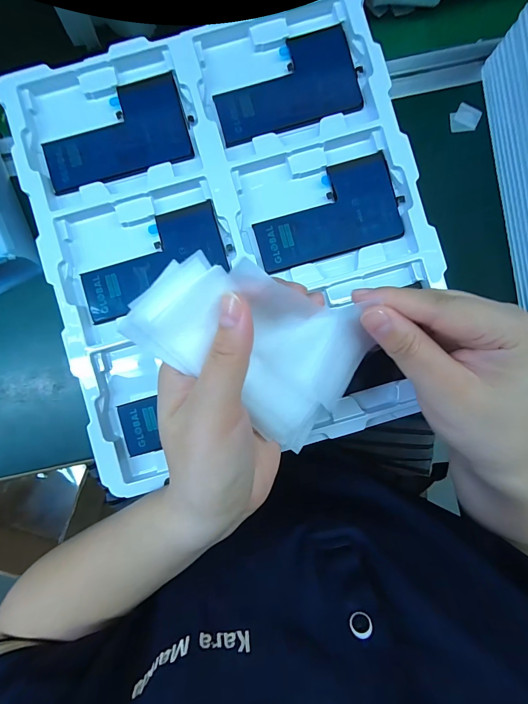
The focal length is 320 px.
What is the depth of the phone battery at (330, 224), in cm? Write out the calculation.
Endpoints: (254, 233), (395, 194)
Actual span ≈ 11.0 cm
Apparent span = √((395 − 254)² + (233 − 194)²) = 146 px
Distance from the camera = focal length × actual span / apparent span = 320 × 11.0 / 146 = 24.1 cm
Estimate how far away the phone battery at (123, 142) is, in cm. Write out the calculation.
Endpoints: (44, 154), (183, 114)
Actual span ≈ 11.0 cm
Apparent span = √((183 − 44)² + (154 − 114)²) = 145 px
Distance from the camera = focal length × actual span / apparent span = 320 × 11.0 / 145 = 24.3 cm
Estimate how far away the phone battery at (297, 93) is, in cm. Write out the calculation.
Endpoints: (215, 106), (354, 66)
Actual span ≈ 11.0 cm
Apparent span = √((354 − 215)² + (106 − 66)²) = 145 px
Distance from the camera = focal length × actual span / apparent span = 320 × 11.0 / 145 = 24.3 cm
